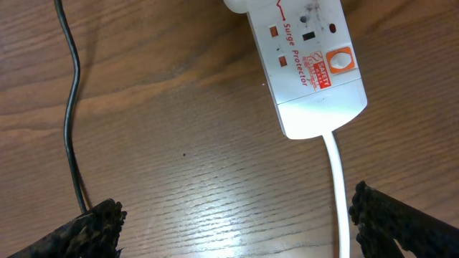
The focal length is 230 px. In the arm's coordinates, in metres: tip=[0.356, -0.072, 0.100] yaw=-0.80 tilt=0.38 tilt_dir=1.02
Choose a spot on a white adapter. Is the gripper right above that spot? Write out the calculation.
White adapter: pixel (300, 31)
Spot straight below the gripper: (240, 160)
Gap right in the image ~ 0.044 m
Gap up in the image ~ 0.100 m
Image right, in the arm's axes = (cos(yaw), sin(yaw)) = (cos(-0.80), sin(-0.80)) = (0.697, -0.717)
Image up, in the arm's axes = (-sin(yaw), cos(yaw)) = (0.717, 0.697)
Move = gap right * image right + gap up * image up = 0.044 * (0.697, -0.717) + 0.100 * (0.717, 0.697) = (0.102, 0.038) m
Goal = tip + move = (0.356, -0.072) + (0.102, 0.038) = (0.458, -0.034) m
Distance to move = sqrt(0.102**2 + 0.038**2) = 0.109 m
Lined up (within 0.02 m)? 0.109 >= 0.02, so no
